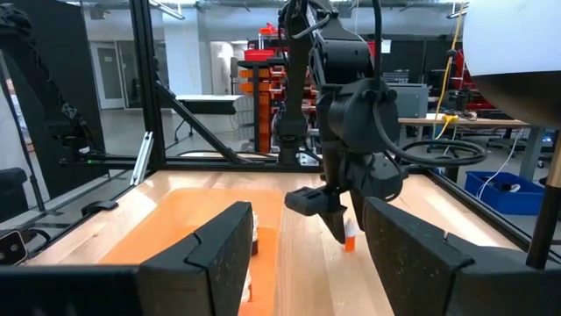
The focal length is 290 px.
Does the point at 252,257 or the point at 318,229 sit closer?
the point at 252,257

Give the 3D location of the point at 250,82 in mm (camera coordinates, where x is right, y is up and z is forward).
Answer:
(-302, 733, 2715)

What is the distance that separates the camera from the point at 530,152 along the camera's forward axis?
2.538 metres

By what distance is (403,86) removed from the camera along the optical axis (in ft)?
7.163

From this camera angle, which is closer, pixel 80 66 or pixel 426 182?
pixel 426 182

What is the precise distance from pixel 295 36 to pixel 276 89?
209.7 cm

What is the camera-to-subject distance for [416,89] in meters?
2.174

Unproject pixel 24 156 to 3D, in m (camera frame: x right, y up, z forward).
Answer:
(-2.016, 0.018, 2.202)

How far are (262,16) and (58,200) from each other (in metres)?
3.757

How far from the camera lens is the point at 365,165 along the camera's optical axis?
0.348 m

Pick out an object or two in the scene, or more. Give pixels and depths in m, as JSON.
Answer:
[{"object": "bottle", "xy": [350, 237], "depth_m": 0.425}]

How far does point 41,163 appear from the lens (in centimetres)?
238.5

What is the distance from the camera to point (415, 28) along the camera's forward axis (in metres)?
4.328

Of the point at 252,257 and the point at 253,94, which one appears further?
the point at 253,94

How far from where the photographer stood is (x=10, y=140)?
208.4 cm

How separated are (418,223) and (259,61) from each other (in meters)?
2.665

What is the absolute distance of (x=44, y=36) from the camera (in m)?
2.365

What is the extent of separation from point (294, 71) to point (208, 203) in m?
0.340
